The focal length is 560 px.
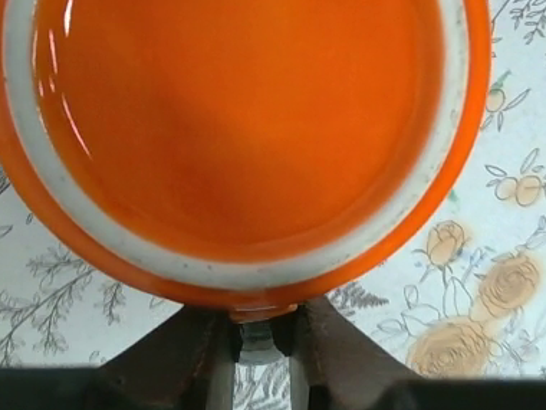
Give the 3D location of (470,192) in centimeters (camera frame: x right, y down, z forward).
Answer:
(7.6, -0.5, 21.7)

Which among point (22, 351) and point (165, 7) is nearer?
point (165, 7)

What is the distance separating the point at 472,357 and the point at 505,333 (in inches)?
0.71

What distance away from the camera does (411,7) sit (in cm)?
8.5

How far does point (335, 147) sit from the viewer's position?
91mm

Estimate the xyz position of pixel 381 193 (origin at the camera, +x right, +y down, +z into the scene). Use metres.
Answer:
(0.018, -0.002, 0.091)

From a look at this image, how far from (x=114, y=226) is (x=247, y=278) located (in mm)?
23

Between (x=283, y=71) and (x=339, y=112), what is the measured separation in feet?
0.036

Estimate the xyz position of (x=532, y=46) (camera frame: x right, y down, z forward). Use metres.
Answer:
(0.093, -0.057, 0.200)

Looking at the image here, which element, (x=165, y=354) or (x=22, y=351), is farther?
(x=22, y=351)

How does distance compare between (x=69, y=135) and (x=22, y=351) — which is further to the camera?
(x=22, y=351)

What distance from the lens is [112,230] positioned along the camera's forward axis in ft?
0.293

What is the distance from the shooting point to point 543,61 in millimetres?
203

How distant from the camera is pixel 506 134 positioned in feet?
0.691

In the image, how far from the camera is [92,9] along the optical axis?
83mm

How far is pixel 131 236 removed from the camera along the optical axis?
90 millimetres

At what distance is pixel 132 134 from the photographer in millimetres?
89

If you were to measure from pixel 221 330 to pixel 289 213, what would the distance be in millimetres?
25

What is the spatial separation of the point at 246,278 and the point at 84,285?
0.124 meters

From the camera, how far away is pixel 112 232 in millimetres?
89

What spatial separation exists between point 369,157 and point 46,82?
5.1 cm
